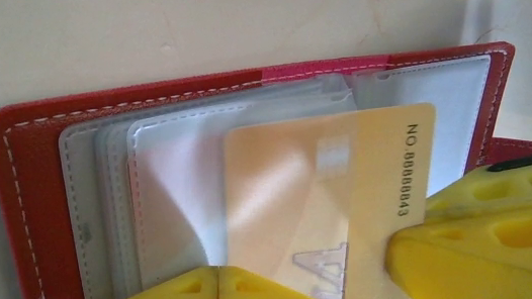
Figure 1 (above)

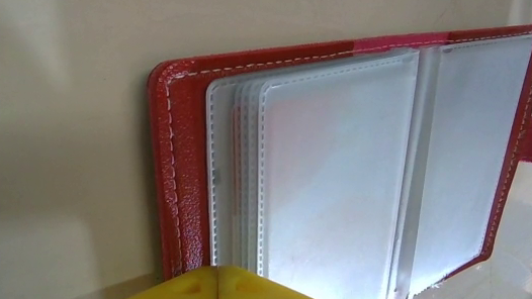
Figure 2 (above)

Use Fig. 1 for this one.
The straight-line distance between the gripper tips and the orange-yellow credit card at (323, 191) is 3.3 cm.
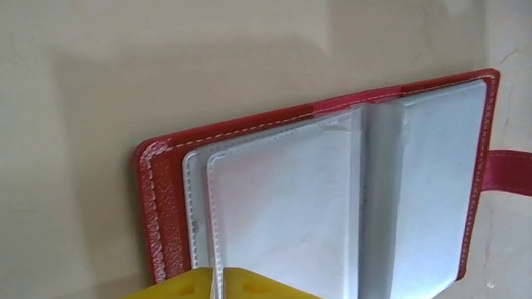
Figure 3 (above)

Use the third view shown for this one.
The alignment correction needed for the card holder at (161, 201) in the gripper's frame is 1.5 cm to the left and 1.2 cm up.
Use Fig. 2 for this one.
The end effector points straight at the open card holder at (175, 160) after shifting 0.9 cm to the left and 3.2 cm up.
